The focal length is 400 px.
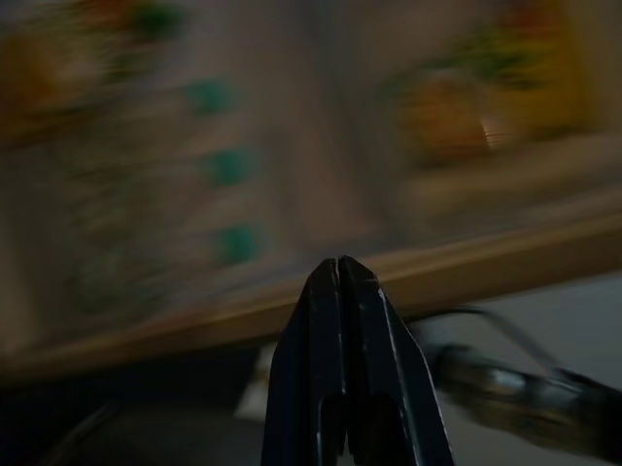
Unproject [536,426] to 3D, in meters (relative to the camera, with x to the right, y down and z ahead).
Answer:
(0.214, 0.188, 0.380)

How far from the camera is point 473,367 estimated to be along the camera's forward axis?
1.377 ft

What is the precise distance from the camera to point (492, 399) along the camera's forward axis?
400 mm

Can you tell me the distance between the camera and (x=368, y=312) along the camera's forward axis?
0.265 ft

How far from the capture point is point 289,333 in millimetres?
81

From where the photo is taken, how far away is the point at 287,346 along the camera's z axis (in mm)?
78

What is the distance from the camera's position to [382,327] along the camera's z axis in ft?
0.255

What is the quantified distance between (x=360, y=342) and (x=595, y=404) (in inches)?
15.77

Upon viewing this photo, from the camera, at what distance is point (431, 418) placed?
0.212 ft

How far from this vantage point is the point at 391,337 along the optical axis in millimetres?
76

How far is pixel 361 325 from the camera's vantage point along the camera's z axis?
0.256ft

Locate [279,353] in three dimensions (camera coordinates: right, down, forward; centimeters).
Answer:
(-0.7, 2.4, 7.7)

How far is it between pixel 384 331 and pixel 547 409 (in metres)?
0.392

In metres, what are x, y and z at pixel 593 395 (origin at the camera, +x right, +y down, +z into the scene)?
(0.258, 0.152, 0.366)
